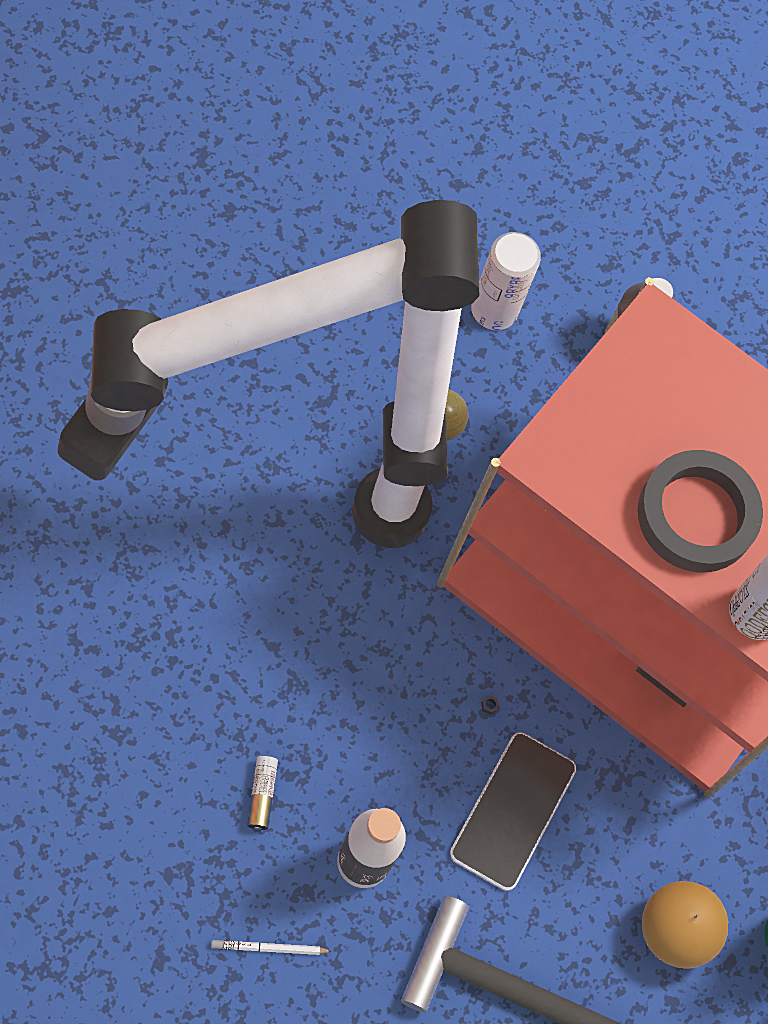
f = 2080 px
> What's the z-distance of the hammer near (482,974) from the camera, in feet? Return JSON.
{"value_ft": 6.6}
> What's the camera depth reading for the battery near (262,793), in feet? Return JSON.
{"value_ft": 6.7}
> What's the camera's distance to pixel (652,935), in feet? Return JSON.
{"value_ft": 6.6}
